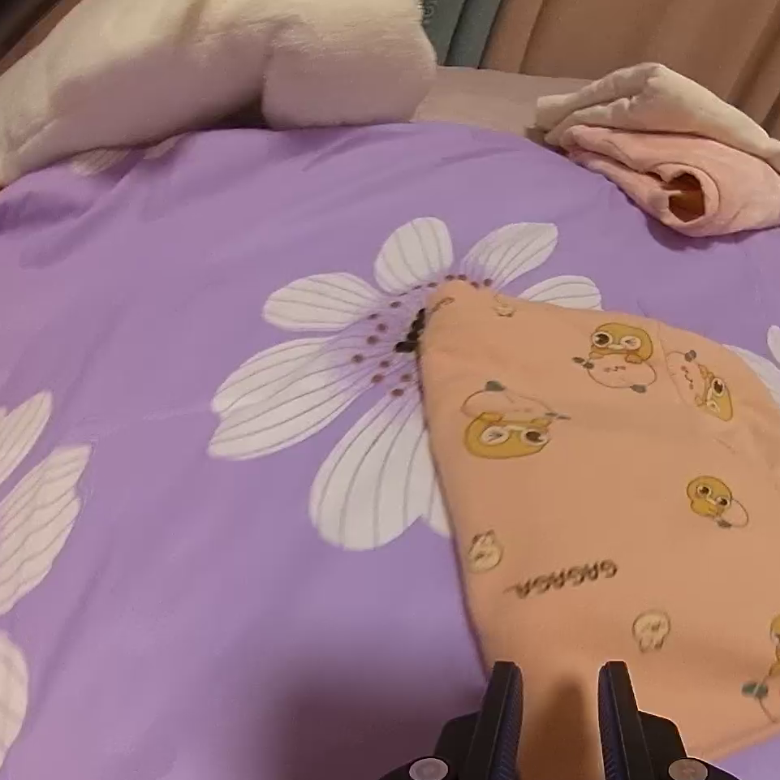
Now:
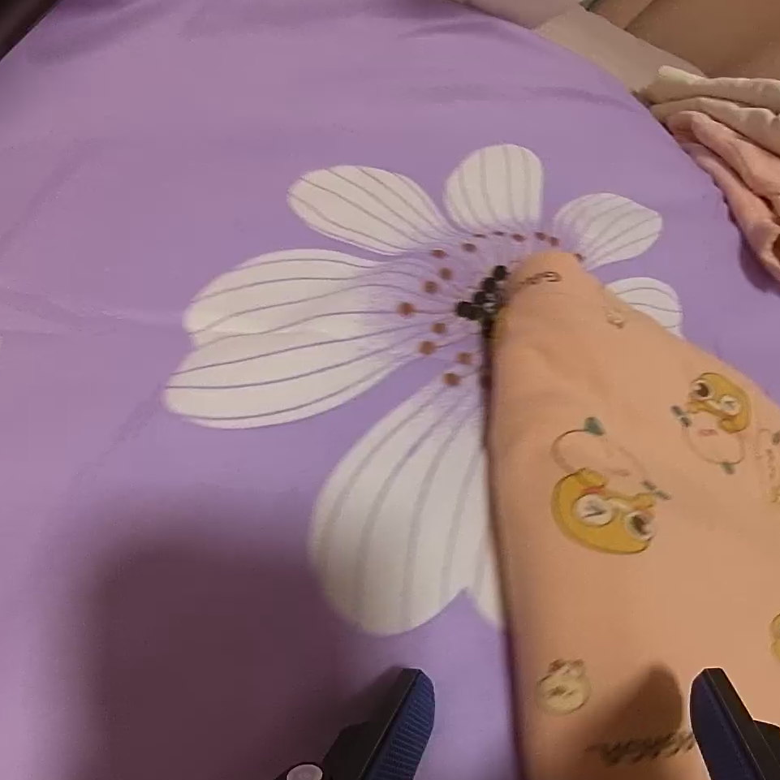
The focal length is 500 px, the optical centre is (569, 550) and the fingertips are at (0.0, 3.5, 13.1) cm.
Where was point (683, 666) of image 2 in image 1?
[585, 523]
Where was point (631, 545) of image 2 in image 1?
[527, 450]
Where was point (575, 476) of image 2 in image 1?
[479, 419]
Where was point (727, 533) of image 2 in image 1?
[633, 431]
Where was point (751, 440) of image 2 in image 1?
[662, 363]
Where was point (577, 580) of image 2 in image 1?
[483, 480]
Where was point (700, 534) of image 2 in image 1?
[602, 436]
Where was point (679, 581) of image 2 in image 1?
[574, 466]
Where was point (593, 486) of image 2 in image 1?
[493, 421]
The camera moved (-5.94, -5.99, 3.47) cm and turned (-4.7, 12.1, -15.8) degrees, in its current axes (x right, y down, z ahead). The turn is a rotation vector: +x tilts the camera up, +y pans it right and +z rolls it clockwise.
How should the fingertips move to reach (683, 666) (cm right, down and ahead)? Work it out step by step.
Match in image 1: (585, 523)
Lens distortion: small
With the camera's turn undone = (585, 523) rotated by (4.7, -12.1, 15.8) degrees = (492, 472)
Shift in y = 472 - 666 = -194 px
Pixels from centre = 472 - 550 = -78 px
Depth = (focal length · move down - pixels from centre · move ahead) / shift = (500 · (-5.99) - (-78) · 3.47) / (-194) = (-2995 - (-270.66)) / (-194) = -2724.34 / (-194) = 14.0 cm
Right of the camera ≈ 3.3 cm
Down from the camera ≈ 3.4 cm
Offset = (right, down, depth) - fingertips = (3.3, 3.4, 14.0) - (0.0, 3.5, 13.1) = (3.3, -0.1, 0.9) cm
If I closed now, would that point be between the fingertips? maybe
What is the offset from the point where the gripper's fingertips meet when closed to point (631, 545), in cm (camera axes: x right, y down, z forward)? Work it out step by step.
Match in image 1: (527, 450)
Lens distortion: small
With the camera's turn undone = (527, 450) rotated by (4.7, -12.1, 15.8) degrees = (453, 379)
Shift in x = 453 - 631 = -178 px
Pixels from centre = 453 - 569 = -116 px
Depth = (focal length · move right - pixels from centre · move ahead) / shift = (500 · (-5.94) - (-116) · 3.47) / (-178) = (-2970 - (-402.52)) / (-178) = -2567.48 / (-178) = 14.4 cm
Right of the camera = (x - centre x) · depth / focal length = (631 - 569) · 14.4 / 500 = 1.8 cm
Down from the camera = (y - centre y) · depth / focal length = (545 - 550) · 14.4 / 500 = -0.1 cm
Offset = (right, down, depth) - fingertips = (1.8, -0.1, 14.4) - (0.0, 3.5, 13.1) = (1.8, -3.6, 1.3) cm
If I closed now, would that point be between the fingertips? no
